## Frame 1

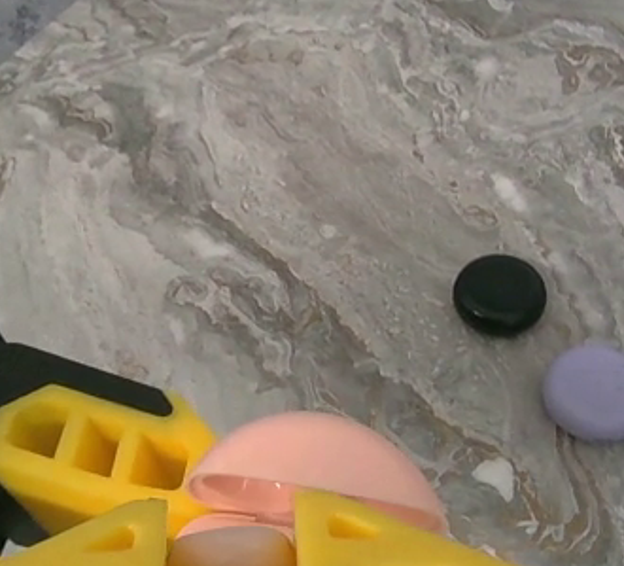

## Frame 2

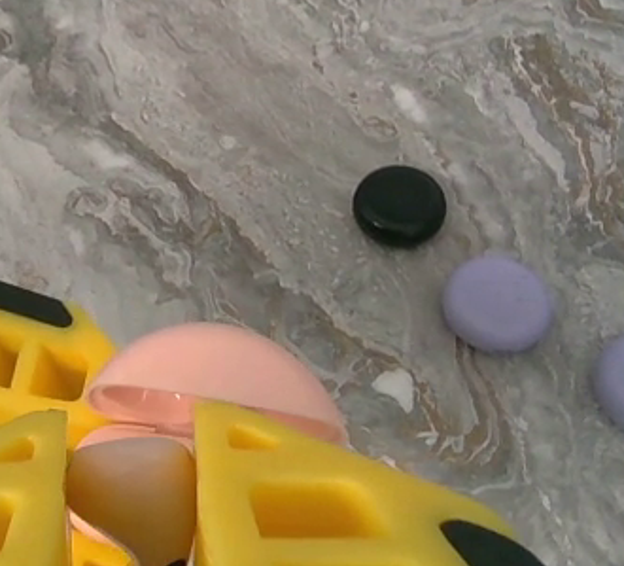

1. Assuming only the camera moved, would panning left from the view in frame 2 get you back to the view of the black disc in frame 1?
yes
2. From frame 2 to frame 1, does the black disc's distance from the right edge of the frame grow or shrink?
shrink
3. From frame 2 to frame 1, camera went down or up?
up
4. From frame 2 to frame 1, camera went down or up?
up
